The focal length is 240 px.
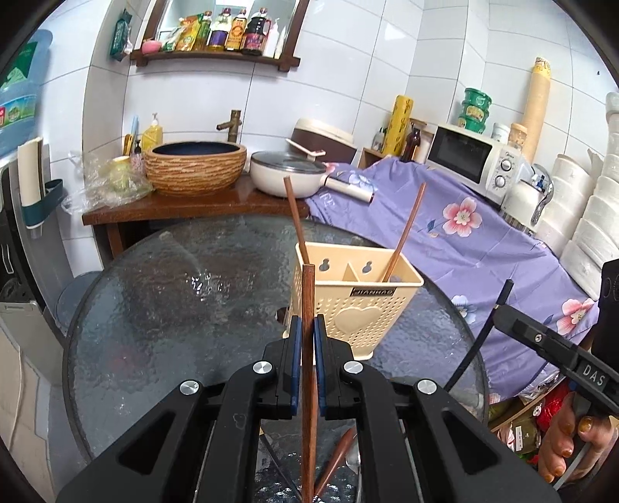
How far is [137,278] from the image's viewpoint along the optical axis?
0.36 m

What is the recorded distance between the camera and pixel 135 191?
0.59m

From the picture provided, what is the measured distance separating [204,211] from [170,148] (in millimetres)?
399

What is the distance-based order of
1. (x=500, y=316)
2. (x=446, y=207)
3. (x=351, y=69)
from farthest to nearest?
(x=351, y=69), (x=446, y=207), (x=500, y=316)

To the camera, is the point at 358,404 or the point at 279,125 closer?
the point at 358,404

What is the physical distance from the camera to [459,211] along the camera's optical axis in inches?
29.87

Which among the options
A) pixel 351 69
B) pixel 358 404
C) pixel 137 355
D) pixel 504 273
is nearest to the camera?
pixel 358 404

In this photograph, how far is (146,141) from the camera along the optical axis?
2.417 ft

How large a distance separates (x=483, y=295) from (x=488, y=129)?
853 millimetres

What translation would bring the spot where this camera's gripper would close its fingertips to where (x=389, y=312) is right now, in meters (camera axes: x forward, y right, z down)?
(0.140, 0.097, 0.028)

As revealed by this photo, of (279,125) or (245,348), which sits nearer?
(245,348)

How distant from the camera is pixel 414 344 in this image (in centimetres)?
37.7

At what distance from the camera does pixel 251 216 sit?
0.66 metres

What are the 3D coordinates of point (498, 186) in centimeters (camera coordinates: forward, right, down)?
(66.4, 72.6, -28.4)

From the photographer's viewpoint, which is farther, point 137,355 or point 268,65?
point 268,65

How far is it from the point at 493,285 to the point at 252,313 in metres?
0.69

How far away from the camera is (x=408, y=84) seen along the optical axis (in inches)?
41.54

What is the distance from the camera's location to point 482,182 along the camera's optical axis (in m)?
0.72

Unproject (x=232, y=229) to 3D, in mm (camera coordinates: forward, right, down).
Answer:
(581, -195, -79)

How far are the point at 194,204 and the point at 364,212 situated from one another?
22.42 inches

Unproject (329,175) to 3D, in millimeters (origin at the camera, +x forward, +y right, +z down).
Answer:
(821, 74, -307)

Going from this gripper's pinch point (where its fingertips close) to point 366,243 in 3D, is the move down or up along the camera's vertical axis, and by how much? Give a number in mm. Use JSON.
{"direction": "up", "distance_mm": 84}

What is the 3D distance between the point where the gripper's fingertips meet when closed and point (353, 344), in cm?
19.9

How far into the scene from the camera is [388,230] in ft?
2.62

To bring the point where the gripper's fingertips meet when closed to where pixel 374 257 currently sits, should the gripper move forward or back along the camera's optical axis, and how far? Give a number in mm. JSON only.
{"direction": "forward", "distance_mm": 173}

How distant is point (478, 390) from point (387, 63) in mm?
1516

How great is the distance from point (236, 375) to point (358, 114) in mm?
1379
